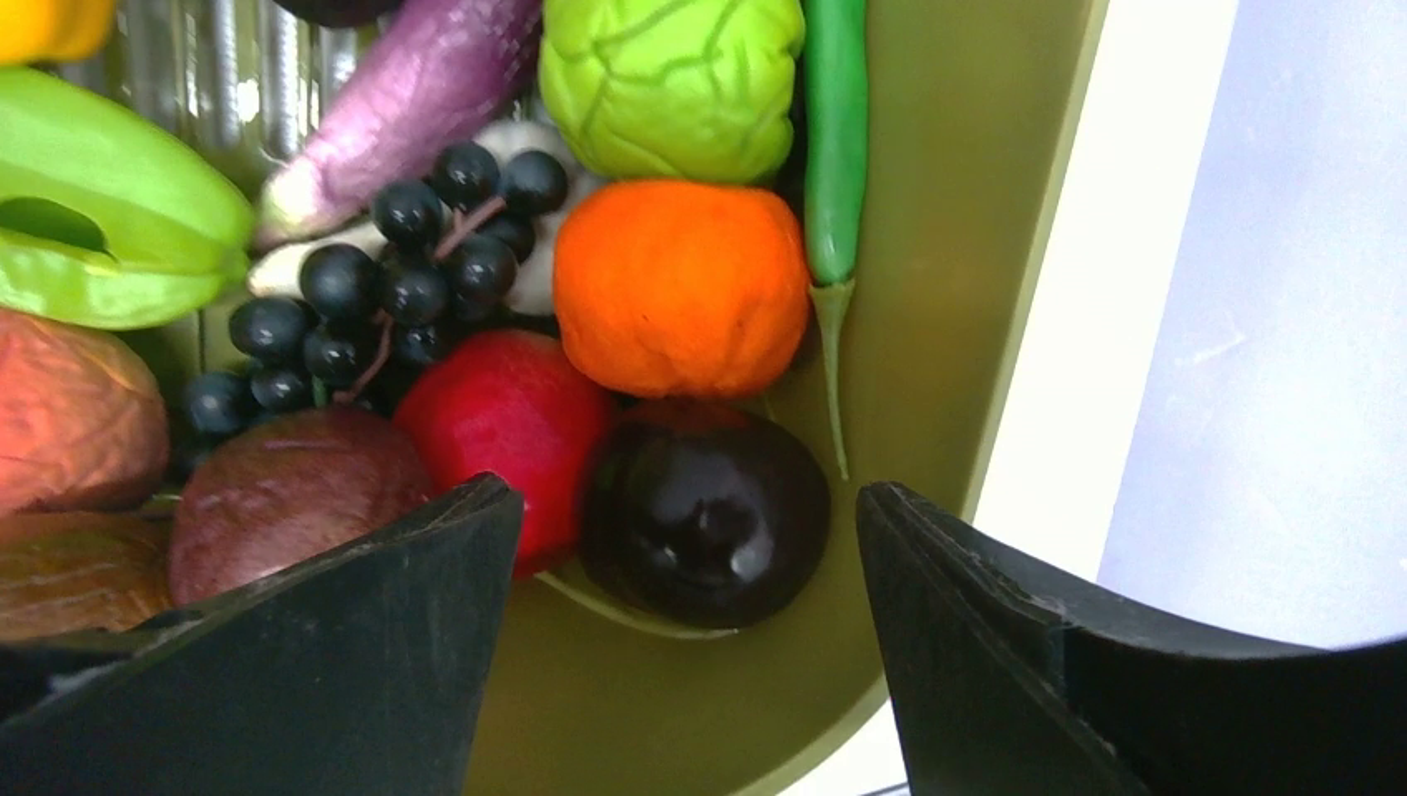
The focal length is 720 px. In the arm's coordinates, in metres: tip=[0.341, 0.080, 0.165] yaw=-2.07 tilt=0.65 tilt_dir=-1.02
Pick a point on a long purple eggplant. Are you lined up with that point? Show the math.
Long purple eggplant: pixel (447, 67)
Where the gripper would land, going straight down: (641, 428)
Error right in the image ~ -0.036 m
Error up in the image ~ 0.086 m
Image right, in the arm's axes = (cos(yaw), sin(yaw)) = (cos(-2.07), sin(-2.07)) = (-0.479, -0.878)
Image up, in the arm's axes = (-sin(yaw), cos(yaw)) = (0.878, -0.479)
Move = error right * image right + error up * image up = -0.036 * (-0.479, -0.878) + 0.086 * (0.878, -0.479) = (0.093, -0.010) m
New position = tip + move = (0.341, 0.080) + (0.093, -0.010) = (0.434, 0.070) m
Length of the move = sqrt(0.093**2 + (-0.010)**2) = 0.094 m
Lined up (within 0.02 m)? 0.094 >= 0.02, so no
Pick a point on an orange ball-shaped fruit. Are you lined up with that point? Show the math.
Orange ball-shaped fruit: pixel (681, 281)
Where the gripper would land, going straight down: (641, 428)
Error right in the image ~ 0.010 m
Error up in the image ~ 0.036 m
Image right, in the arm's axes = (cos(yaw), sin(yaw)) = (cos(-2.07), sin(-2.07)) = (-0.479, -0.878)
Image up, in the arm's axes = (-sin(yaw), cos(yaw)) = (0.878, -0.479)
Move = error right * image right + error up * image up = 0.010 * (-0.479, -0.878) + 0.036 * (0.878, -0.479) = (0.027, -0.026) m
New position = tip + move = (0.341, 0.080) + (0.027, -0.026) = (0.368, 0.054) m
Length of the move = sqrt(0.027**2 + (-0.026)**2) = 0.037 m
Lined up (within 0.02 m)? 0.037 >= 0.02, so no
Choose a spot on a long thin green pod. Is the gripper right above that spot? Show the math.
Long thin green pod: pixel (837, 73)
Where the gripper would land, going straight down: (641, 428)
Error right in the image ~ 0.055 m
Error up in the image ~ 0.085 m
Image right, in the arm's axes = (cos(yaw), sin(yaw)) = (cos(-2.07), sin(-2.07)) = (-0.479, -0.878)
Image up, in the arm's axes = (-sin(yaw), cos(yaw)) = (0.878, -0.479)
Move = error right * image right + error up * image up = 0.055 * (-0.479, -0.878) + 0.085 * (0.878, -0.479) = (0.048, -0.089) m
New position = tip + move = (0.341, 0.080) + (0.048, -0.089) = (0.389, -0.009) m
Length of the move = sqrt(0.048**2 + (-0.089)**2) = 0.101 m
Lined up (within 0.02 m)? 0.101 >= 0.02, so no
